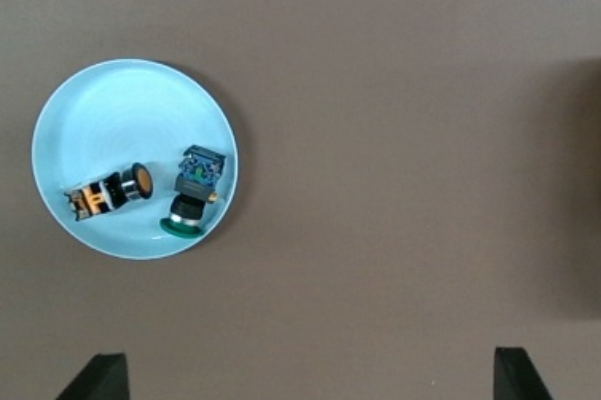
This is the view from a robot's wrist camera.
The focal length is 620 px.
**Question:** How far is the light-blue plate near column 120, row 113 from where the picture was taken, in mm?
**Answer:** 564

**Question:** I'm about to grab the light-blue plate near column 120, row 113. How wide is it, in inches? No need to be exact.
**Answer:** 7

